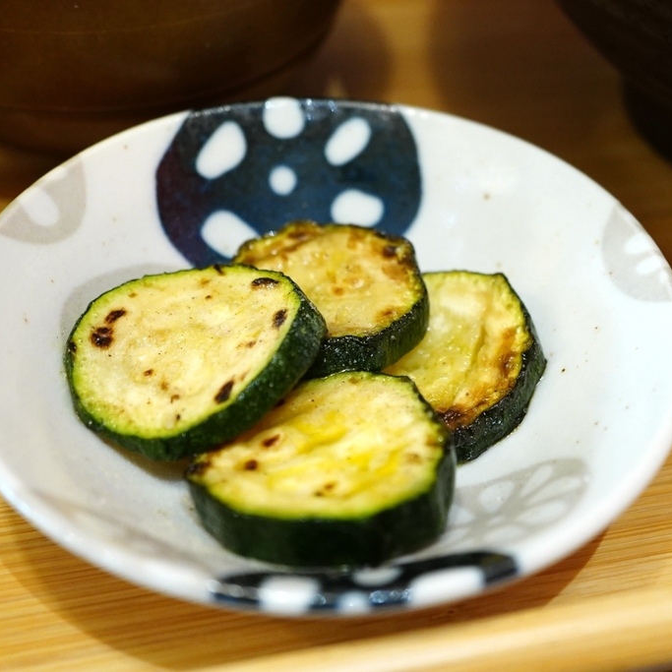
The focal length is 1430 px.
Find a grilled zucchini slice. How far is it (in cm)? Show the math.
Location: (332, 476)
Edge pixels: (195, 507), (451, 449)
Span in pixels = sqrt((451 - 195)^2 + (507 - 449)^2) = 262 px
Actual span: about 4.2 cm
Depth = focal length * actual span / span in pixels = 1430 * 4.2 / 262 = 22.9 cm
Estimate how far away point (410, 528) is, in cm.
22.1
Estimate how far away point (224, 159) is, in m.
0.298
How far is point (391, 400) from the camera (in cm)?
24.2
